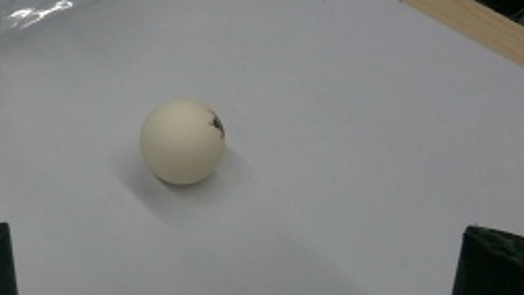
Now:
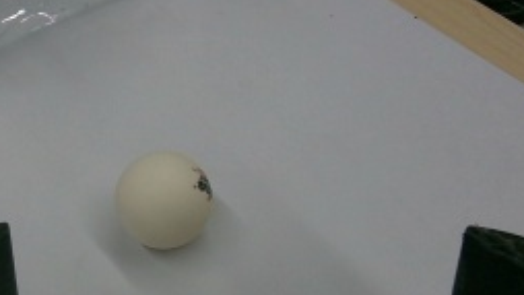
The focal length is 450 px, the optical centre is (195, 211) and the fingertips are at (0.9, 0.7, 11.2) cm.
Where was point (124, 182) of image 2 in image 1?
[150, 122]
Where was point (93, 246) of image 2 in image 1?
[118, 184]
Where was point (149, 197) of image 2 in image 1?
[170, 133]
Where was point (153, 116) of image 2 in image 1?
[168, 81]
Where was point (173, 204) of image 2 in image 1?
[190, 140]
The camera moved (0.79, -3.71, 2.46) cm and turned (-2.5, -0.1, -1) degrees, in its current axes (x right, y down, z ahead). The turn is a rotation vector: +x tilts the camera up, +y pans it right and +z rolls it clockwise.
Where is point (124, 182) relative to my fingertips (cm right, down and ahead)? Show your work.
In image 1: (150, 122)
Lens distortion: small
With the camera's turn undone = (150, 122) rotated by (2.5, 0.1, 1) degrees = (152, 101)
Shift in y = 101 - 182 = -81 px
Pixels from centre = 101 - 211 = -110 px
Depth = (focal length × move down - pixels from centre × move ahead) / shift = (450 × (-3.71) - (-110) × 2.46) / (-81) = (-1669.5 - (-270.6)) / (-81) = -1398.9 / (-81) = 17.3 cm
Right of the camera = (x - centre x) × depth / focal length = (124 - 195) × 17.3 / 450 = -2.7 cm
Down from the camera = (y - centre y) × depth / focal length = (182 - 211) × 17.3 / 450 = -1.1 cm
Offset = (right, down, depth) - fingertips = (-2.7, -1.1, 17.3) - (0.9, 0.7, 11.2) = (-3.6, -1.8, 6.1) cm
If I closed now, would that point be between the fingertips? no
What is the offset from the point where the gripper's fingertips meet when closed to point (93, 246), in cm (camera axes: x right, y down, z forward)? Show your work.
In image 1: (118, 184)
Lens distortion: small
With the camera's turn undone = (118, 184) rotated by (2.5, 0.1, 1) degrees = (119, 163)
Shift in y = 163 - 246 = -83 px
Pixels from centre = 163 - 211 = -48 px
Depth = (focal length × move down - pixels from centre × move ahead) / shift = (450 × (-3.71) - (-48) × 2.46) / (-83) = (-1669.5 - (-118.08)) / (-83) = -1551.42 / (-83) = 18.7 cm
Right of the camera = (x - centre x) × depth / focal length = (93 - 195) × 18.7 / 450 = -4.2 cm
Down from the camera = (y - centre y) × depth / focal length = (246 - 211) × 18.7 / 450 = 1.5 cm
Offset = (right, down, depth) - fingertips = (-4.2, 1.5, 18.7) - (0.9, 0.7, 11.2) = (-5.1, 0.8, 7.5) cm
If I closed now, would that point be between the fingertips? no
